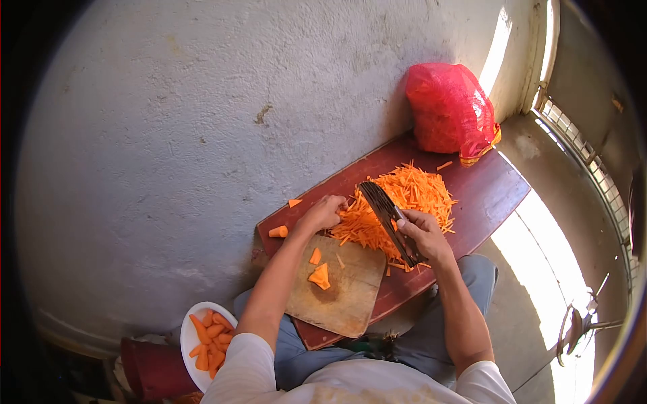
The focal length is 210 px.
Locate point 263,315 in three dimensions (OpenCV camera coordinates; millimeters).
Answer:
(-131, 203, 350)

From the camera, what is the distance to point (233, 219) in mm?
623

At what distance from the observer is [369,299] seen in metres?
0.461

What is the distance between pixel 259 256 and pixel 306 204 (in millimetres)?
227

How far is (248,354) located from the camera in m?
0.244

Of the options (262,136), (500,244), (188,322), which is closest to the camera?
(262,136)

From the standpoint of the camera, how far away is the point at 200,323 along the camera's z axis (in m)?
0.558

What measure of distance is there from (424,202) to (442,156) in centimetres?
23.0

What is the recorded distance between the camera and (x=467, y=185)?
52.9 centimetres

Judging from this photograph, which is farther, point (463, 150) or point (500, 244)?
point (500, 244)

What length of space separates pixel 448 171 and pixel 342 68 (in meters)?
0.435

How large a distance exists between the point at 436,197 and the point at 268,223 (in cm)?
52.2

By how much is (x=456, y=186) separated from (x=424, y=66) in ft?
1.207

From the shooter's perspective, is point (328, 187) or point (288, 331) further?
point (328, 187)

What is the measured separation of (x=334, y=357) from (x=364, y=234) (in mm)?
343

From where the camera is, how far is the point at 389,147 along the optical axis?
2.145 ft

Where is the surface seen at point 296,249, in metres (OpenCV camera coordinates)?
(-0.079, 0.083, 0.453)

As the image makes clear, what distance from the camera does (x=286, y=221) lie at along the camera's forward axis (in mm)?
650

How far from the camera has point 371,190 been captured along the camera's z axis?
0.465 m

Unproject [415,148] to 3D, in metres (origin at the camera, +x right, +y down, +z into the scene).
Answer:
(0.284, -0.213, 0.629)

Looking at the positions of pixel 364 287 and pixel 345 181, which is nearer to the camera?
pixel 364 287

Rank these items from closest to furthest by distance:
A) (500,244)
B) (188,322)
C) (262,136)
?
1. (262,136)
2. (188,322)
3. (500,244)

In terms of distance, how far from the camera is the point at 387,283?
1.617 feet
